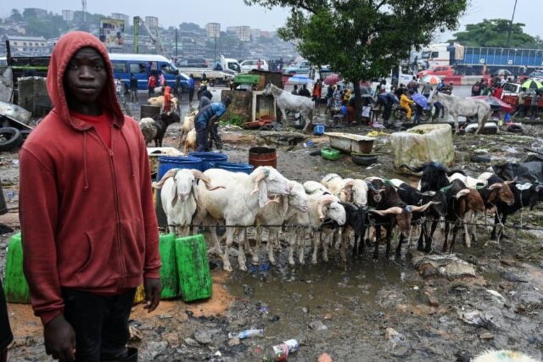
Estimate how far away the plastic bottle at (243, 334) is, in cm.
485.9
